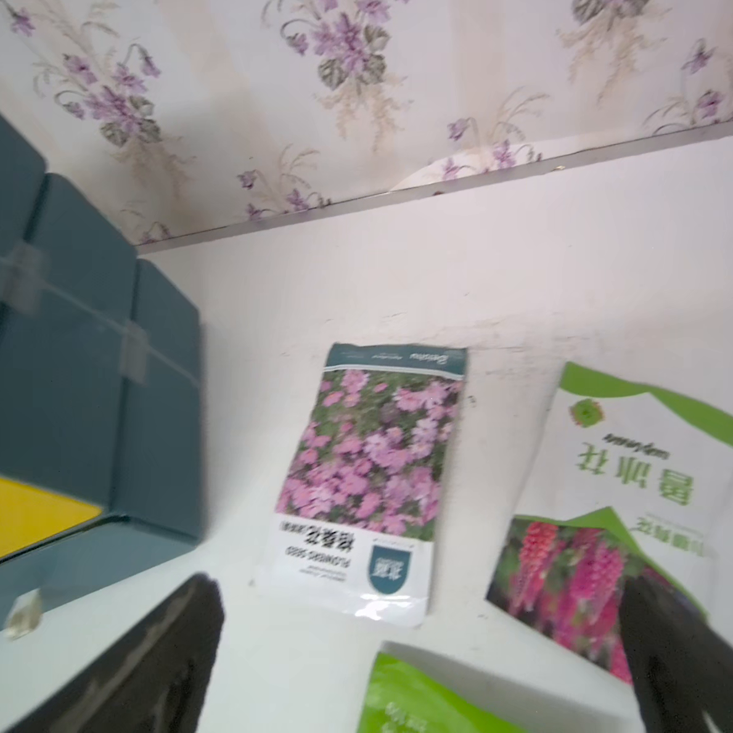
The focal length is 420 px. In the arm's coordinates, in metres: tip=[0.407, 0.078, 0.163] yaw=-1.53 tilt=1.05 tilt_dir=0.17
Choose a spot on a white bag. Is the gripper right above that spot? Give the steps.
White bag: pixel (628, 499)
Going straight down, the gripper lands at: (476, 628)
Offset right in the picture ≈ 0.090 m
Offset up in the picture ≈ 0.058 m
Picture right, in the arm's axes = (cos(yaw), sin(yaw)) = (cos(-1.53), sin(-1.53)) = (0.041, -0.999)
Picture up, in the arm's axes = (-sin(yaw), cos(yaw)) = (0.999, 0.041)
Move = offset right × picture right + offset up × picture up = 0.090 × (0.041, -0.999) + 0.058 × (0.999, 0.041) = (0.062, -0.088) m
Target = tip + move = (0.407, 0.078) + (0.062, -0.088) = (0.469, -0.010) m
Length of the move = √(0.062² + (-0.088)²) = 0.108 m
Lined up (within 0.02 m)? 0.108 ≥ 0.02, so no
